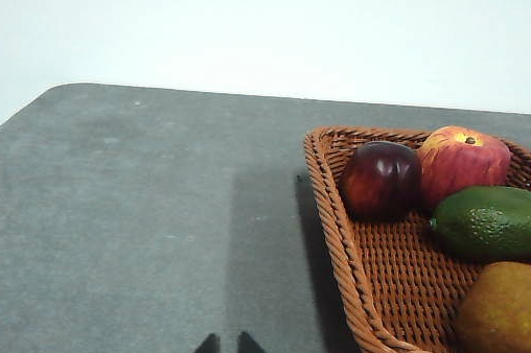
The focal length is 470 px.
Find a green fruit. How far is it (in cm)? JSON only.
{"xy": [485, 222], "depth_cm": 32.5}
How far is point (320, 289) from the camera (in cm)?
33.1
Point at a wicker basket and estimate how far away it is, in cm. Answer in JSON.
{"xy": [401, 285], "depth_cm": 32.5}
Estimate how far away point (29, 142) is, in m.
0.518
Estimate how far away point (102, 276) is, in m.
0.330
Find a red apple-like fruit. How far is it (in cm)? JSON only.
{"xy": [459, 157], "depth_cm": 36.4}
